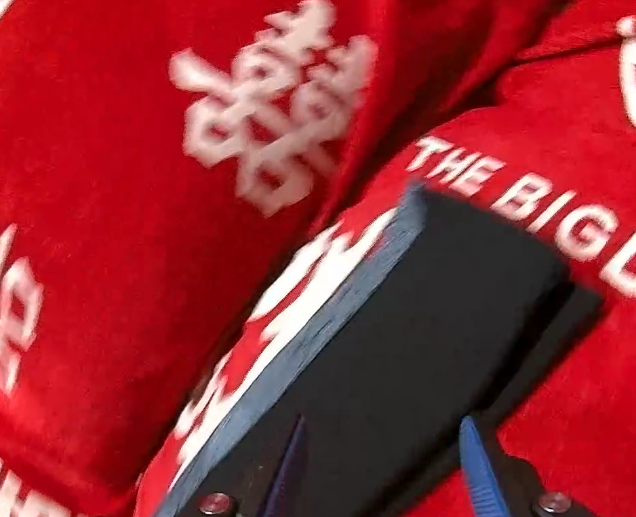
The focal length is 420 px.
### What distance is point column 431, row 258 from the camera at?
Depth: 23.1 cm.

### Which of point column 356, row 408 and point column 308, row 266 is at the greater distance from the camera?
The more distant is point column 308, row 266.

### Estimate how far from the lens point column 285, row 102 is.
Depth: 36.2 cm.

